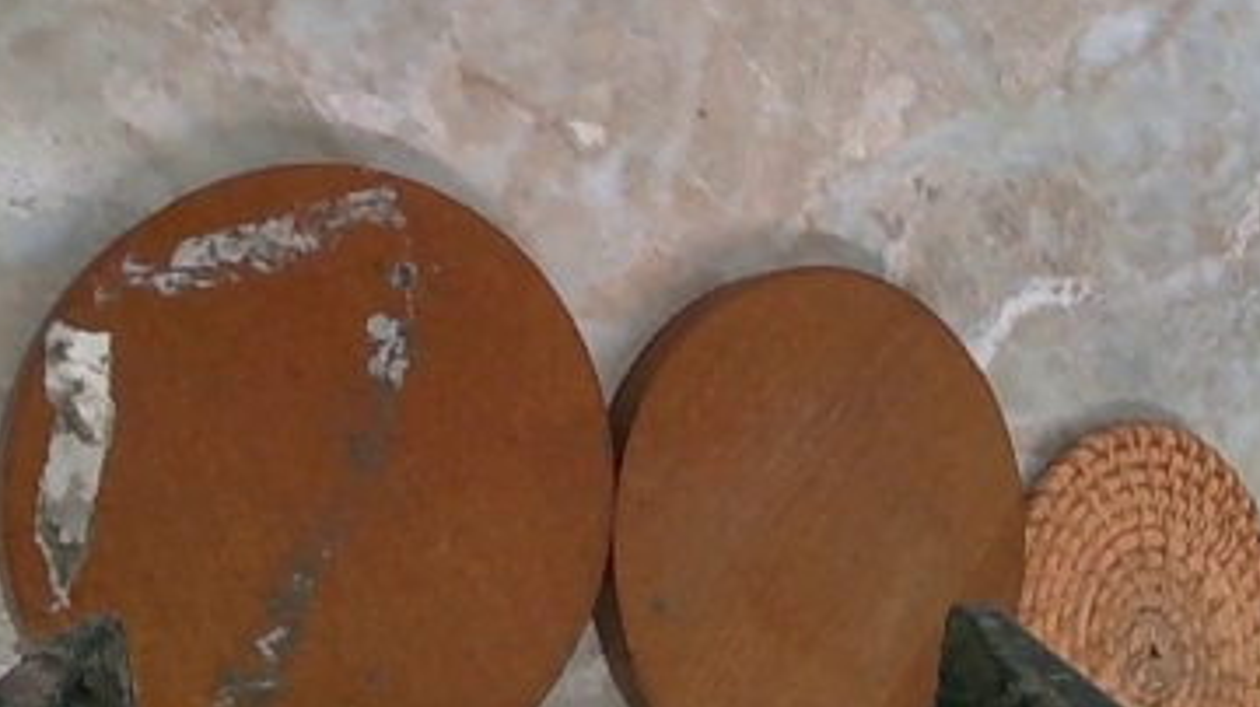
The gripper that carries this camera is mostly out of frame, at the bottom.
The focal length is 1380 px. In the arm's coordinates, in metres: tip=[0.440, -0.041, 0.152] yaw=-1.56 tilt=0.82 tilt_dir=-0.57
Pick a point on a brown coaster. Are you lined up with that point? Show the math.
Brown coaster: pixel (323, 484)
Spot straight below the gripper: (88, 565)
Offset right in the picture ≈ 0.038 m
Offset up in the picture ≈ 0.012 m
Picture right, in the arm's axes = (cos(yaw), sin(yaw)) = (cos(-1.56), sin(-1.56)) = (0.011, -1.000)
Picture up, in the arm's axes = (-sin(yaw), cos(yaw)) = (1.000, 0.011)
Move = offset right × picture right + offset up × picture up = 0.038 × (0.011, -1.000) + 0.012 × (1.000, 0.011) = (0.012, -0.038) m
Target = tip + move = (0.440, -0.041) + (0.012, -0.038) = (0.452, -0.079) m
Distance to move = √(0.012² + (-0.038)²) = 0.040 m
Lined up (within 0.02 m)? 0.040 ≥ 0.02, so no
